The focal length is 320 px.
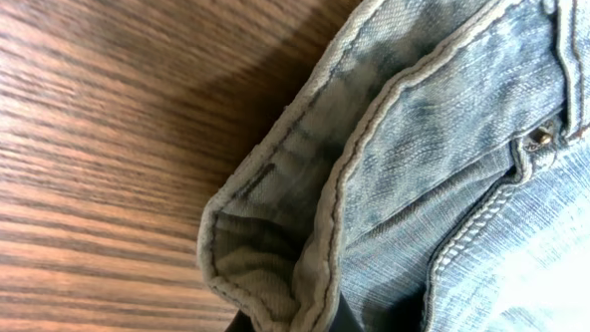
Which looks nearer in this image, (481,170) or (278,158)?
(278,158)

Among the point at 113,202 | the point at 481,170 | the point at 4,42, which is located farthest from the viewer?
the point at 481,170

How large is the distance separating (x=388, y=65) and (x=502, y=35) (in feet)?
0.09

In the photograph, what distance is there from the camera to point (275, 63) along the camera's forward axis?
6.6 cm

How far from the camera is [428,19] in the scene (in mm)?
66

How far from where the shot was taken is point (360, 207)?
0.284 ft

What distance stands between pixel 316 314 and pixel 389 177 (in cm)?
3.9

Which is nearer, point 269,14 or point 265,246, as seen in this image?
point 269,14

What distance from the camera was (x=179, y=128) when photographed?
67 mm

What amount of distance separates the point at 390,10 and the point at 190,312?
0.334 ft

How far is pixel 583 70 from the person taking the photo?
83 mm

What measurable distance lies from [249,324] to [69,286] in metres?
0.05

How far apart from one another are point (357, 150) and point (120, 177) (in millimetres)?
53

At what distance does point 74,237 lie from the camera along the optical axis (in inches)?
2.91

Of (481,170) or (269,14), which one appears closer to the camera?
(269,14)

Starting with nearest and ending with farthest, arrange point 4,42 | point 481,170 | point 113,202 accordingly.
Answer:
point 4,42
point 113,202
point 481,170

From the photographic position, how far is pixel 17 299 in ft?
0.26

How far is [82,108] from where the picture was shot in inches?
2.32

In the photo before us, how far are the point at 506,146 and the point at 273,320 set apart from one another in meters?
0.08

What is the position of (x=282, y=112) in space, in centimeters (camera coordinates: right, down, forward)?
(-0.3, -1.2, 7.2)

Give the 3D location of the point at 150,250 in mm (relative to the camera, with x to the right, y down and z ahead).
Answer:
(-37, 22, 84)

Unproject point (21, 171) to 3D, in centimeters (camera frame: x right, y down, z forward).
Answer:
(-5.2, 0.1, 6.2)

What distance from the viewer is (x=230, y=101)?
6.7 cm
